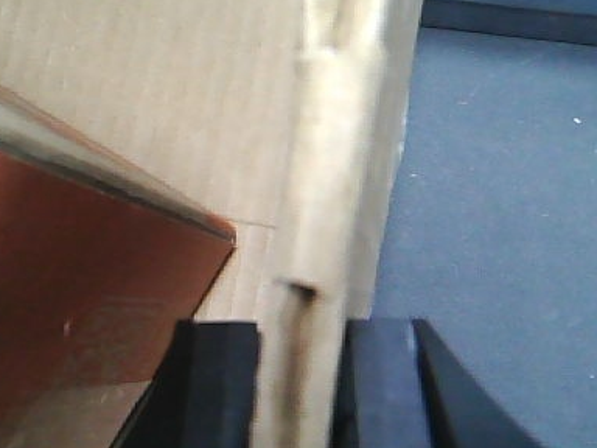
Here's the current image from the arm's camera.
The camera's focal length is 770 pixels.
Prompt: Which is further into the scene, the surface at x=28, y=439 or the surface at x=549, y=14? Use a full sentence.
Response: Of the surface at x=28, y=439 and the surface at x=549, y=14, the one with the larger depth is the surface at x=549, y=14.

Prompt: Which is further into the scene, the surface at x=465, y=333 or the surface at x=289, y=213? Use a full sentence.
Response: Of the surface at x=465, y=333 and the surface at x=289, y=213, the one with the larger depth is the surface at x=465, y=333.

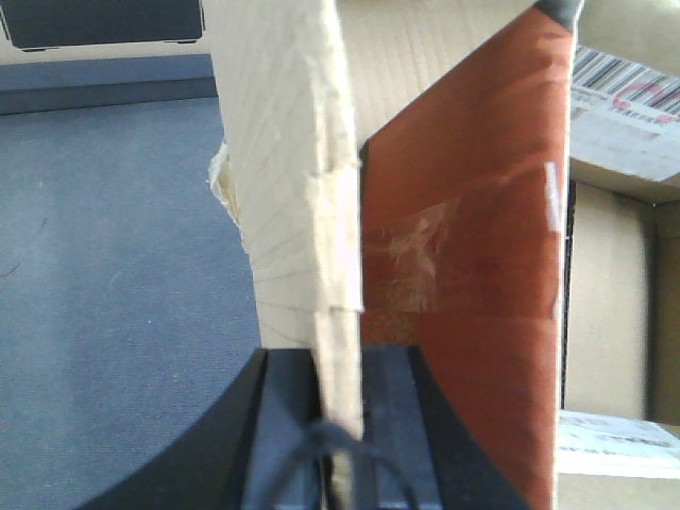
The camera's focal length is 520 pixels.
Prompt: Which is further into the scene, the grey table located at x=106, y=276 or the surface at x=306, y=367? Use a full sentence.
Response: Of the grey table located at x=106, y=276 and the surface at x=306, y=367, the one with the larger depth is the grey table located at x=106, y=276.

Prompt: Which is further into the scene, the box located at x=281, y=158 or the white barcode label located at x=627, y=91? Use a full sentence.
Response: Of the box located at x=281, y=158 and the white barcode label located at x=627, y=91, the one with the larger depth is the white barcode label.

